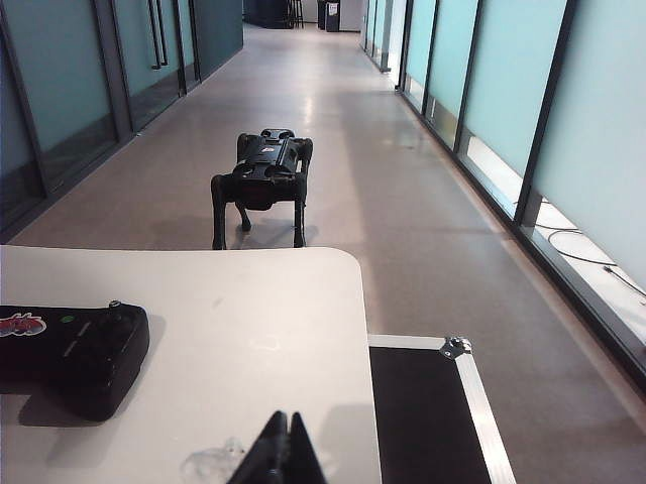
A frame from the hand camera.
The remote control at [76, 354] sits 0.39 m from the camera.
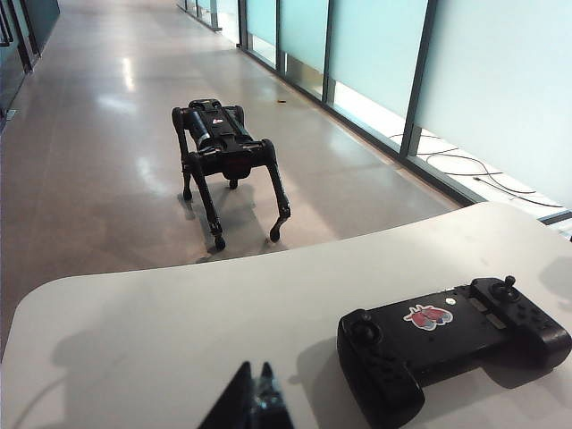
The small dark four-legged robot dog at [225, 156] sits 1.46 m from the camera.
